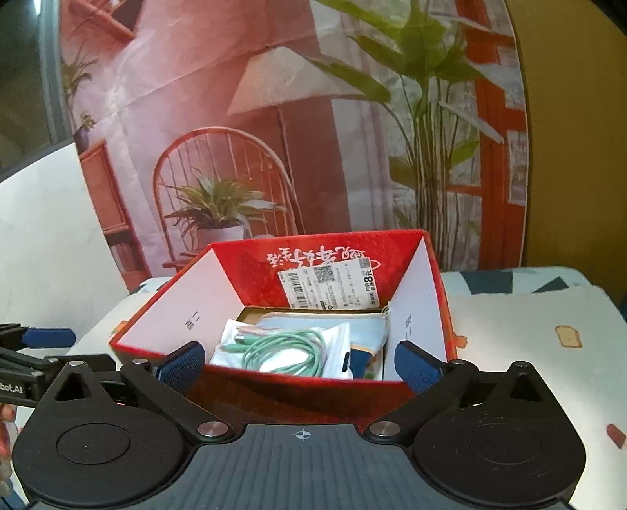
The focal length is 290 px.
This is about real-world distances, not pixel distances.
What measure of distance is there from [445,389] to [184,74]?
0.75 metres

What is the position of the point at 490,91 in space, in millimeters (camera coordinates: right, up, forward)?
(359, 346, 392)

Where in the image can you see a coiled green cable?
(290,345)

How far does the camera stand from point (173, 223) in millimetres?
775

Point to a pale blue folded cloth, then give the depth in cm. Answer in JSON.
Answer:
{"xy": [365, 330], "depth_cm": 34.6}

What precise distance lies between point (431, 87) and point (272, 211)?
44.4 cm

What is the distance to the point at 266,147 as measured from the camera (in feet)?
1.94

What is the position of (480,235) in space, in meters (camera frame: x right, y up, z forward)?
(0.380, 0.081, 0.540)

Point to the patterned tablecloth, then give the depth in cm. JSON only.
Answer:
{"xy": [529, 314], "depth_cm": 33.6}

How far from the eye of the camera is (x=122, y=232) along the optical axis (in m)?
0.85

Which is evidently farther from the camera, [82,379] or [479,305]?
[479,305]

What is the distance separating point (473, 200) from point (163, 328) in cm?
59.3

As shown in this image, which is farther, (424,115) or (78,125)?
(78,125)

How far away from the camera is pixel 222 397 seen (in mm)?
218

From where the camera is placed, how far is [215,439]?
0.05 meters

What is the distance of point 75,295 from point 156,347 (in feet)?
3.51

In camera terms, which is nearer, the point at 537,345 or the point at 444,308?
the point at 444,308

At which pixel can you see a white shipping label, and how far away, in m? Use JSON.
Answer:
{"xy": [329, 286], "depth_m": 0.410}

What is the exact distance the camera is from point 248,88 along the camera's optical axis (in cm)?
52.6

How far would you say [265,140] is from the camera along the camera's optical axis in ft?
1.92

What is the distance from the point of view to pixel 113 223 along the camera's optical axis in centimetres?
84.3
